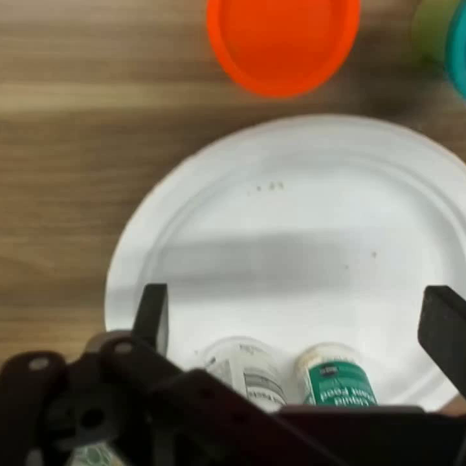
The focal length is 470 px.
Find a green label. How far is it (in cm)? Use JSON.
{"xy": [338, 380], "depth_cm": 26.3}
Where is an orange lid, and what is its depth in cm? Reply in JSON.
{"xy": [280, 39], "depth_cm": 16.1}
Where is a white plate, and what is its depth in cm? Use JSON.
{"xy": [323, 214], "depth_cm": 25.1}
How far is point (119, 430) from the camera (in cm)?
11.6
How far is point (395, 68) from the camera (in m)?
0.219
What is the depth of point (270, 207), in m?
0.249
